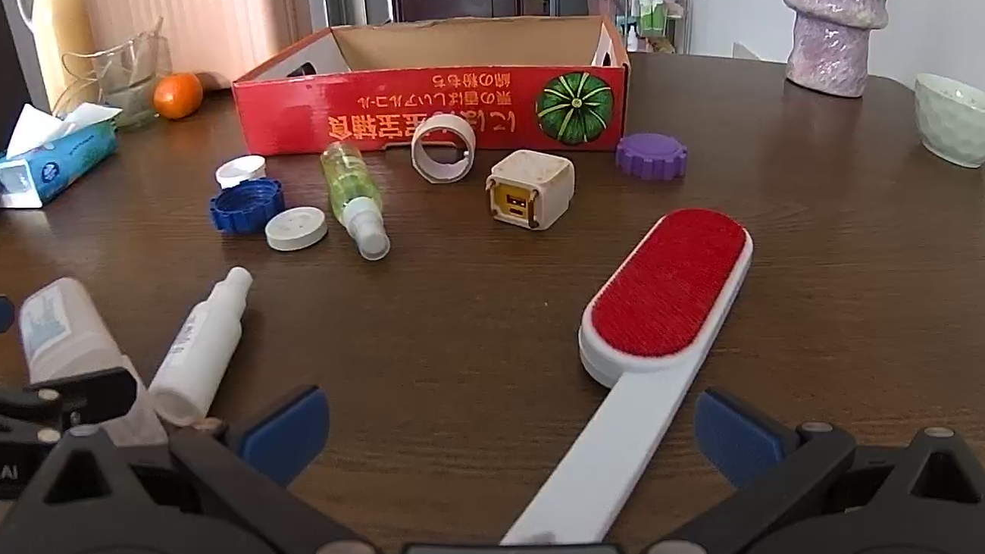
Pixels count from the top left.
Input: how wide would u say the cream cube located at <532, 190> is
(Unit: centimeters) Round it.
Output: 6 centimeters
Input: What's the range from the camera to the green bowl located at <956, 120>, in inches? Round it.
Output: 16 inches
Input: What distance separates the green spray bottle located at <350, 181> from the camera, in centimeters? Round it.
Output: 34 centimeters
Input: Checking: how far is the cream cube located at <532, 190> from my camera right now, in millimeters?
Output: 327 millimeters
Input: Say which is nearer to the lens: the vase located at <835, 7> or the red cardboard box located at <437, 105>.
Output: The red cardboard box
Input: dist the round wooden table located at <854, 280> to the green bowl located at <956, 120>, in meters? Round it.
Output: 0.29 meters
